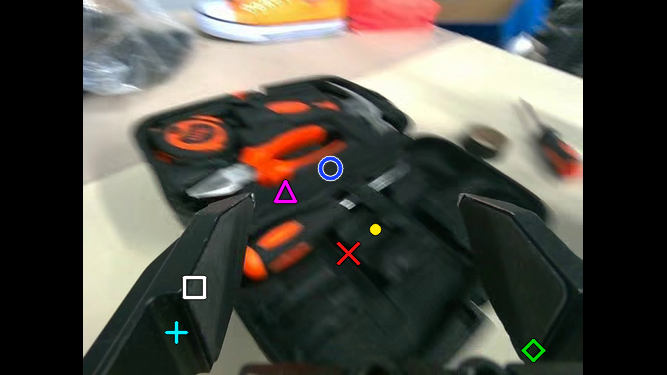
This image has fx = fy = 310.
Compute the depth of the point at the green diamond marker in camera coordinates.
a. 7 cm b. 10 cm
a.

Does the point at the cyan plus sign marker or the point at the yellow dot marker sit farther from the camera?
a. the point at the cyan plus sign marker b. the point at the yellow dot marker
b.

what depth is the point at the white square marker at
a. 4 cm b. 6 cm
b.

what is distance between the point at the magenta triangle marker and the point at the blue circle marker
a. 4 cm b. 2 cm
a.

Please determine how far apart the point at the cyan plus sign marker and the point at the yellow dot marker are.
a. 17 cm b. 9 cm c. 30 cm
a.

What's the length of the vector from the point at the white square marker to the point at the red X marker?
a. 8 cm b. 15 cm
b.

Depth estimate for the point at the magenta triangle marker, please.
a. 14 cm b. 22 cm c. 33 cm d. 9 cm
b.

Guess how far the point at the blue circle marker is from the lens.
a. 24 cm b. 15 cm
a.

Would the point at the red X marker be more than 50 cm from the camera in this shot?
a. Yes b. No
b.

